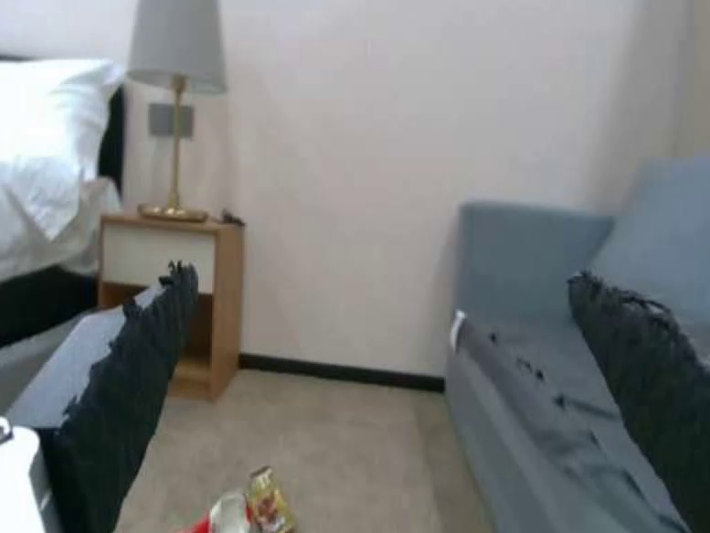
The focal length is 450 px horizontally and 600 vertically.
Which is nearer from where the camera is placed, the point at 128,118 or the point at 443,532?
the point at 443,532

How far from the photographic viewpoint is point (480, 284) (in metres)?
1.57

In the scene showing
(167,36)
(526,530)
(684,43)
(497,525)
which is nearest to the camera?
(526,530)

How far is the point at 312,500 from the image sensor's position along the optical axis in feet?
3.45

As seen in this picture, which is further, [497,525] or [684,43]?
[684,43]

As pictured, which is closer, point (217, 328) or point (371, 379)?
point (217, 328)

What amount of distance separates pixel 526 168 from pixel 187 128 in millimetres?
1320

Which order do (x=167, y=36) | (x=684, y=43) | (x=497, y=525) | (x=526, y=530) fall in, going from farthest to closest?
(x=684, y=43) → (x=167, y=36) → (x=497, y=525) → (x=526, y=530)

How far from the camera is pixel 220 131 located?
5.748 feet

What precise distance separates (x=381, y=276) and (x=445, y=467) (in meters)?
0.66

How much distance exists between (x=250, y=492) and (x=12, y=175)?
32.80 inches

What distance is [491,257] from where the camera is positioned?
61.88 inches

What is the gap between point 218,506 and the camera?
856 mm

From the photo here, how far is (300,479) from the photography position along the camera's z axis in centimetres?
113.5

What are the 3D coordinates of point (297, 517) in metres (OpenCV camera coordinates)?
(-0.130, 0.427, 0.990)

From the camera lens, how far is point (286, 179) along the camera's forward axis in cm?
175.8

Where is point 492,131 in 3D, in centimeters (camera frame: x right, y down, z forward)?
(52.0, -38.3, 171.7)

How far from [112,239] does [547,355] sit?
1303 millimetres

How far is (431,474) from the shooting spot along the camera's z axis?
1.23m

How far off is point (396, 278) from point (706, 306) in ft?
3.23

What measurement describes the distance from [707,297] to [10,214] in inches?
64.66

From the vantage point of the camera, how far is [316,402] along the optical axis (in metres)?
1.57

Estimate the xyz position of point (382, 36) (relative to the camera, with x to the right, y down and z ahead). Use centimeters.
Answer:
(10.3, -64.9, 170.2)
